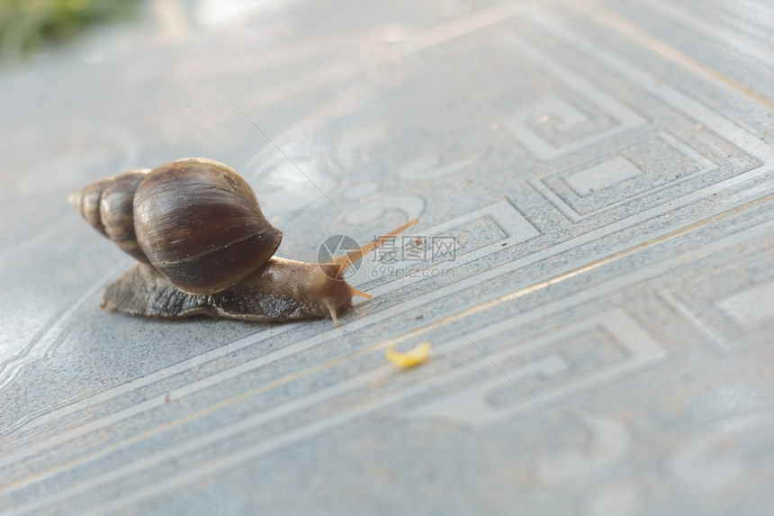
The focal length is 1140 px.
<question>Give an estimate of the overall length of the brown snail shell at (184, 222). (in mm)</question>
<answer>62 mm.</answer>
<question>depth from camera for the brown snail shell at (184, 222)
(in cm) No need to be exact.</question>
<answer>34 cm.</answer>
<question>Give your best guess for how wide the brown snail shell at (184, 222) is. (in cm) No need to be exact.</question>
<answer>4 cm.</answer>
